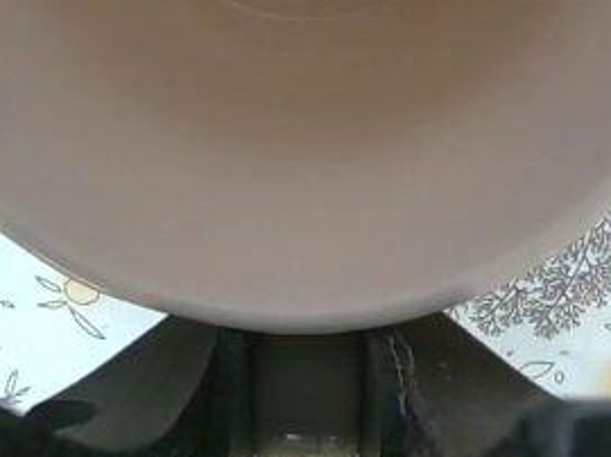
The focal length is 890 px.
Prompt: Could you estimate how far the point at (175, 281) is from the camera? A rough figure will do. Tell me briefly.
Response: From the viewpoint of this photo, the point at (175, 281) is 10 cm away.

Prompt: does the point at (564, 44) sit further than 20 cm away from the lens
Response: no

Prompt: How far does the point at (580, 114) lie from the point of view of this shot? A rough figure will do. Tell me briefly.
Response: The estimated depth of the point at (580, 114) from the camera is 10 cm.

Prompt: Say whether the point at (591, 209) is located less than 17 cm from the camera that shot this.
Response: yes

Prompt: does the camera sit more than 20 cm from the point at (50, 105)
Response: no

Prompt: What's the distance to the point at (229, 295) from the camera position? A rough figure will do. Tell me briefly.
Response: The point at (229, 295) appears at a camera distance of 10 cm.

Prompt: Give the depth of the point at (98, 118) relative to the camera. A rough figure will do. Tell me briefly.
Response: The camera sees the point at (98, 118) at a depth of 11 cm.

